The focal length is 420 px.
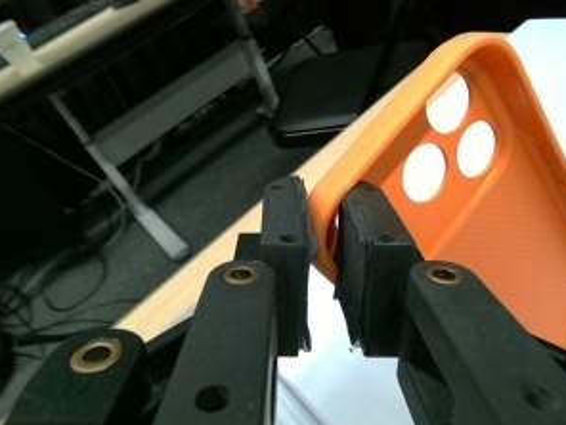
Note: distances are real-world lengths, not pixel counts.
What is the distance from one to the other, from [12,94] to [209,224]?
79.0 centimetres

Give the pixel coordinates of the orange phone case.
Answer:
[501, 205]

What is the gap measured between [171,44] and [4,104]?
1194 mm

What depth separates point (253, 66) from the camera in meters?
1.71

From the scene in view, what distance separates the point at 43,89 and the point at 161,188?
97.0cm

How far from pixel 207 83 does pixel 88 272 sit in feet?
2.83

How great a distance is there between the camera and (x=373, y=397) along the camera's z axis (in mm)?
269

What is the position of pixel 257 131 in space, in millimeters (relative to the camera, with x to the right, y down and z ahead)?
(-115, -368, 1887)

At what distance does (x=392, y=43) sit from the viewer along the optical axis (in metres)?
0.75

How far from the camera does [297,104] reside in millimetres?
1029

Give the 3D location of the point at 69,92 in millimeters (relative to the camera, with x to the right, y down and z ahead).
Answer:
(-766, -430, 1508)

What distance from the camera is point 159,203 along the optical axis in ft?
5.68

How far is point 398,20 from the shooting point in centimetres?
71.9

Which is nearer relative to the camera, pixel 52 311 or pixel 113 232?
pixel 52 311

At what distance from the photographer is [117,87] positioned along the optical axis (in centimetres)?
165.8

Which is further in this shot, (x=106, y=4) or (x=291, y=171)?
(x=291, y=171)

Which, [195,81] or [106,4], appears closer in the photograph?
[106,4]

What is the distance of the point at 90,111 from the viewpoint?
1598 millimetres
